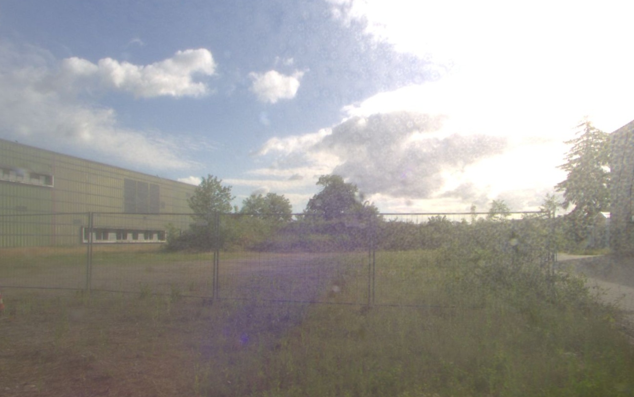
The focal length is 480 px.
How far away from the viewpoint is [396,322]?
328 inches

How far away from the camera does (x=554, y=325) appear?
6.88 m

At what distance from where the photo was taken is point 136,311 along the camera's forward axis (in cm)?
906

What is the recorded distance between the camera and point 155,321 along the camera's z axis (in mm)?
8380

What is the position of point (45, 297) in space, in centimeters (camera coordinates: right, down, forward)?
(-615, 216, 1086)

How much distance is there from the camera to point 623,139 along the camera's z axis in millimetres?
38354

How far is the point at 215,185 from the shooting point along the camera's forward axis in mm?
53210

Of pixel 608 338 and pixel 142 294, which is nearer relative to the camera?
pixel 608 338

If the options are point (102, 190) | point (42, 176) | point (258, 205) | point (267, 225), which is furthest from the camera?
point (258, 205)

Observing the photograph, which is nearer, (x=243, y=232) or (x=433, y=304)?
(x=433, y=304)

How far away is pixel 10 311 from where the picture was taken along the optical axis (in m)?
8.58

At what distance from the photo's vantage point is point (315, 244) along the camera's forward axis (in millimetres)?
56552

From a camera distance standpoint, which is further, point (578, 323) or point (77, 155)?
point (77, 155)

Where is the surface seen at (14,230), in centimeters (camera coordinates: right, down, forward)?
(-2885, 296, 4628)

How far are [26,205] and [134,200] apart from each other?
1803 centimetres

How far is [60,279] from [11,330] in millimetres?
9222

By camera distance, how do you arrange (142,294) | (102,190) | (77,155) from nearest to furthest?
(142,294), (77,155), (102,190)

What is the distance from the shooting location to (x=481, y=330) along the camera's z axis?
7.57 metres

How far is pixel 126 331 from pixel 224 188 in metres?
45.6

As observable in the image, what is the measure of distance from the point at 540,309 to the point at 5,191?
50217mm

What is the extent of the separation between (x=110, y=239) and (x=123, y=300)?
54258 mm

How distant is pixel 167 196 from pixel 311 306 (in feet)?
222

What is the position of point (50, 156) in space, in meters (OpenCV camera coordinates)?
(-27.86, -4.10, 51.24)
